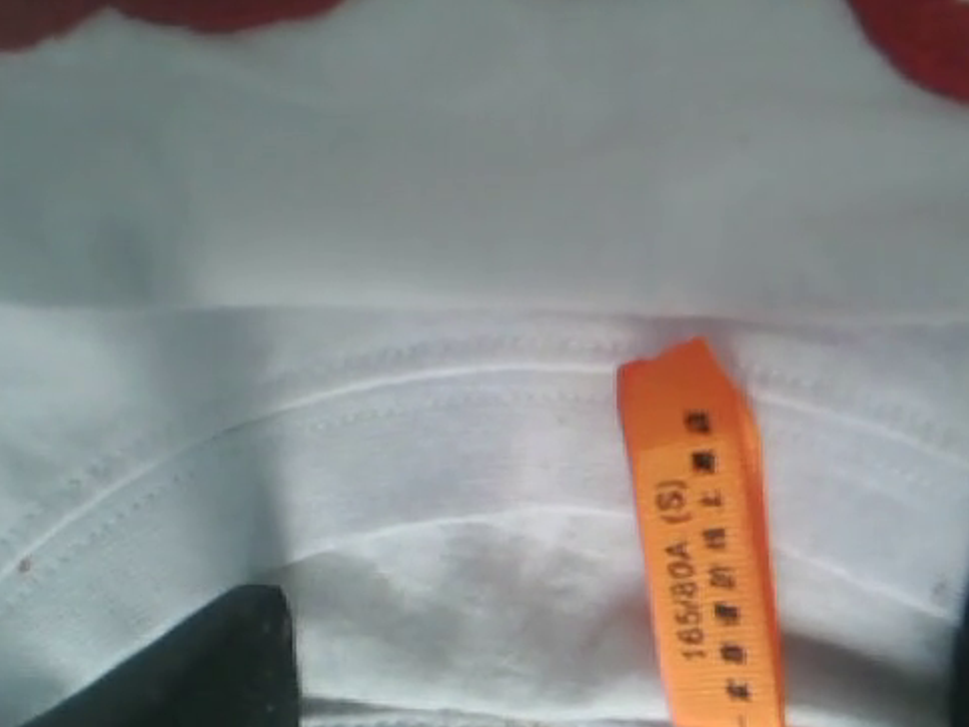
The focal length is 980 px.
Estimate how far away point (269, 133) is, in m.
0.111
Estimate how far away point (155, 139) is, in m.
0.112
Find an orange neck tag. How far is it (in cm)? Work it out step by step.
Location: (705, 545)
Edges: (645, 567), (769, 547)
Size in the image = √((769 − 645)² + (567 − 547)²) = 126 px
Real size ≈ 1.4 cm
Depth = focal length × real size / size in the image = 980 × 1.4 / 126 = 10.9 cm
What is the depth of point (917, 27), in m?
0.104
